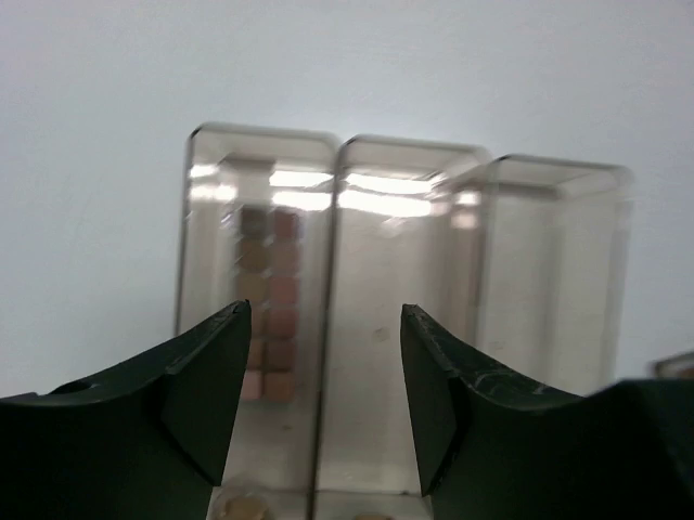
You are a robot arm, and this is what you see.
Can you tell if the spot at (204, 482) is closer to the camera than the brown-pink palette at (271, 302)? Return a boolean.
True
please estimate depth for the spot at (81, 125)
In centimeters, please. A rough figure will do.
27 centimeters.
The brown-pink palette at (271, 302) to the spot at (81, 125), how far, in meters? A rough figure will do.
0.17 meters.
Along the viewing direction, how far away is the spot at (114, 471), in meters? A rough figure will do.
0.06 meters.
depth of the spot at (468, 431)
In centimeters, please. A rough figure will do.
7 centimeters.
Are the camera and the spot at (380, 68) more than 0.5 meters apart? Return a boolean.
False
